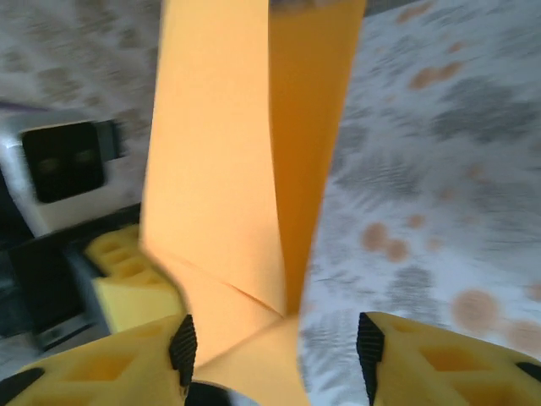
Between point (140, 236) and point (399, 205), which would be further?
point (399, 205)

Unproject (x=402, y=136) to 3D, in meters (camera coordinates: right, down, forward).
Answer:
(0.176, -0.090, 0.447)

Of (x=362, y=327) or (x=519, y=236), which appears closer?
(x=362, y=327)

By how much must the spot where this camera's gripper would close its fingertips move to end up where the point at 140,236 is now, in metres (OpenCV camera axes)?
(-0.073, -0.017, 0.085)

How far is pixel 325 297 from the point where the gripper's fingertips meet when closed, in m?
0.363

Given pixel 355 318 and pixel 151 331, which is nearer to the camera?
pixel 151 331

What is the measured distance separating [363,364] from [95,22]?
27.92 inches

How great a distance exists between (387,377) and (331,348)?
1.155 feet

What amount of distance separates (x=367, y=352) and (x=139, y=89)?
0.682 m

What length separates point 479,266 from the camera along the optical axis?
0.978 ft

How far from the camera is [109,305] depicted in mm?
147

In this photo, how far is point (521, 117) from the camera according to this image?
0.324m

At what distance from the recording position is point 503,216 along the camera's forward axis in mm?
299

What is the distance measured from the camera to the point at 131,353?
70mm

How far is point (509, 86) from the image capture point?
1.146 feet

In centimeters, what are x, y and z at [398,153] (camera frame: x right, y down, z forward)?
(16.8, -6.6, 44.1)

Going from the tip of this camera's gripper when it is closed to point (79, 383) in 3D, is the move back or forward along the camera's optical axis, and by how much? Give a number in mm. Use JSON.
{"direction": "back", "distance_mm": 35}

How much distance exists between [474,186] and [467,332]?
144 millimetres

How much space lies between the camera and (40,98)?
582mm

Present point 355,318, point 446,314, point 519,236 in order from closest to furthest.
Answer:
point 519,236 → point 446,314 → point 355,318

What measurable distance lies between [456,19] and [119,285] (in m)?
0.540

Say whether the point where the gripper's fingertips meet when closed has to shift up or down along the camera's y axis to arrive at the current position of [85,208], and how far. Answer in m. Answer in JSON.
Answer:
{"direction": "up", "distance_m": 0.032}

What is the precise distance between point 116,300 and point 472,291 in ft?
0.956

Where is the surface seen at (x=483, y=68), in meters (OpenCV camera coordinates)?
(0.250, -0.159, 0.386)

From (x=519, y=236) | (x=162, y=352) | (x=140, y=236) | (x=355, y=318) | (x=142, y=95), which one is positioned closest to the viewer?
(x=162, y=352)

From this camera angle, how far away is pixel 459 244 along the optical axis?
1.055ft

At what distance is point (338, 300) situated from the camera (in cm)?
41.6
